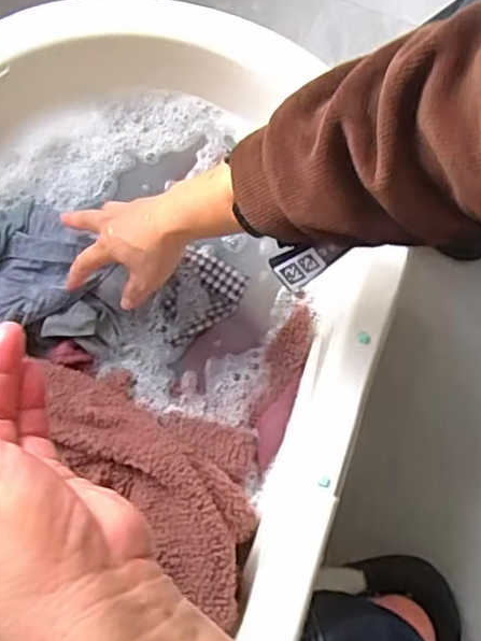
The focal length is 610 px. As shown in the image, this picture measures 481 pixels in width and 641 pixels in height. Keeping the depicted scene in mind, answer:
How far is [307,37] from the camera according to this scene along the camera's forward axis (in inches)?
33.84

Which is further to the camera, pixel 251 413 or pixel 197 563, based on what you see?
pixel 251 413

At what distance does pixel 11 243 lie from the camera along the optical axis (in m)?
0.614

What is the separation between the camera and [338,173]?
33.2 centimetres

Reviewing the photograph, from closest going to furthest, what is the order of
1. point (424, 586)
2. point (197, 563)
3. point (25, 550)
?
point (25, 550)
point (197, 563)
point (424, 586)

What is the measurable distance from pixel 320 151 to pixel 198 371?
35.1 cm

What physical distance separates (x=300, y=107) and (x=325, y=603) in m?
0.433

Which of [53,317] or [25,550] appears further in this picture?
[53,317]

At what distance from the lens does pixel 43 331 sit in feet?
2.012

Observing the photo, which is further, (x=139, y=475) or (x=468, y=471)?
(x=468, y=471)

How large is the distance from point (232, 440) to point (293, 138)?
0.341m

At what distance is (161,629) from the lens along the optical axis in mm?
231

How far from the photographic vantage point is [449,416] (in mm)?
739

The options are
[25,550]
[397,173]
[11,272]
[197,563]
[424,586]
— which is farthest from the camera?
[424,586]

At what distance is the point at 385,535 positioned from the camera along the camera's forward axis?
72.4 cm

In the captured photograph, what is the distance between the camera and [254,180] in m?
0.398

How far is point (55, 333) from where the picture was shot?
0.612 m

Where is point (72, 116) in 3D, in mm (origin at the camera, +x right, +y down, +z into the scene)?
(-195, -235, 670)

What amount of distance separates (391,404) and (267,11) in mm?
585

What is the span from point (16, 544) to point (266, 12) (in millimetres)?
851

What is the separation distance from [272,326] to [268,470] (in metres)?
0.132

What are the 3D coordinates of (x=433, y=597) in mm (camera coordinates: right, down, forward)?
(185, 256, 683)

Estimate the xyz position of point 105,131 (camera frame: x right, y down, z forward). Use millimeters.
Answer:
(-156, -217, 672)
